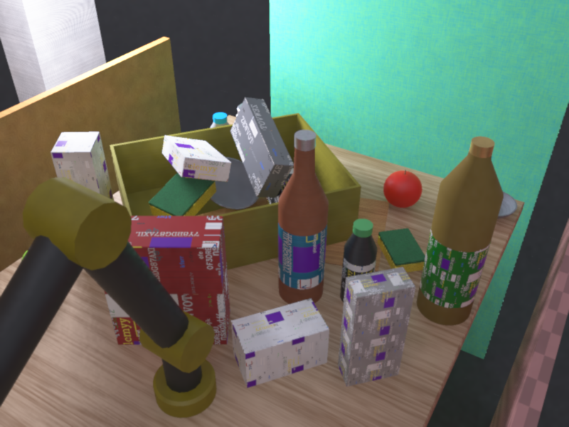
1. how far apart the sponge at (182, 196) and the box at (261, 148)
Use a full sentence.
Taking depth into account, the sponge at (182, 196) and the box at (261, 148) are 16.6 centimeters apart.
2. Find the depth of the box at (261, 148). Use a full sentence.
From the lens, the box at (261, 148) is about 102.2 centimeters away.
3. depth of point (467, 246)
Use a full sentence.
The z-distance from the camera to point (467, 246) is 81.8 centimeters.
